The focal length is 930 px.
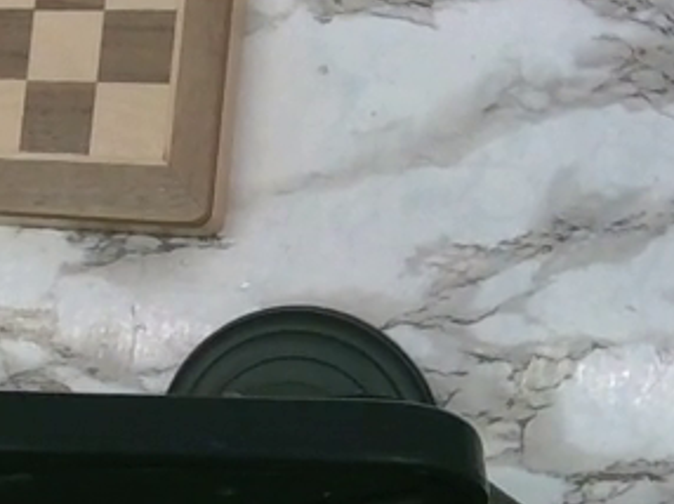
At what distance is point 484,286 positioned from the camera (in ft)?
1.214

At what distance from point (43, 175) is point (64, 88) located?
36mm

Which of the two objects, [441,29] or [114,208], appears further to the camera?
[441,29]

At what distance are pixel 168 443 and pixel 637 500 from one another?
29.3 cm

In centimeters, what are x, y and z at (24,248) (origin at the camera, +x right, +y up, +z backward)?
(-13.5, 0.2, -39.1)

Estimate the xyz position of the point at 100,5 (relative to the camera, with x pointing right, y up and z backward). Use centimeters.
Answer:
(-9.7, 10.0, -37.8)

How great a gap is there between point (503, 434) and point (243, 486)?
27.1 cm

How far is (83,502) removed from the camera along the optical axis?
103 mm

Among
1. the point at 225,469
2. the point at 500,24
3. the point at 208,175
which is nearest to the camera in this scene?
the point at 225,469

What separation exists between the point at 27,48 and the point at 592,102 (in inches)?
8.92

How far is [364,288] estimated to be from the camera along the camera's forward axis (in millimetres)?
374

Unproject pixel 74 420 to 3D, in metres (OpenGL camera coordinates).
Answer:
(-0.029, -0.018, -0.097)

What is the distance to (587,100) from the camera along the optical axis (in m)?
0.378

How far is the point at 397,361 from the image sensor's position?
0.356 metres

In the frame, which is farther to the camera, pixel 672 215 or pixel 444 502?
pixel 672 215

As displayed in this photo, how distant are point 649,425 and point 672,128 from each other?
4.43 inches

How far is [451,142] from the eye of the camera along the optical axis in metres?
0.381

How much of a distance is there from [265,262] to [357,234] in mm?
39

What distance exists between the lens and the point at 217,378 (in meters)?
0.358

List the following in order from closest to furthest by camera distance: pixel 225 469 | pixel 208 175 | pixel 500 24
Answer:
pixel 225 469
pixel 208 175
pixel 500 24

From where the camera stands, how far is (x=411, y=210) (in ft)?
1.238

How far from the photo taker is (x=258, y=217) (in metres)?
0.383
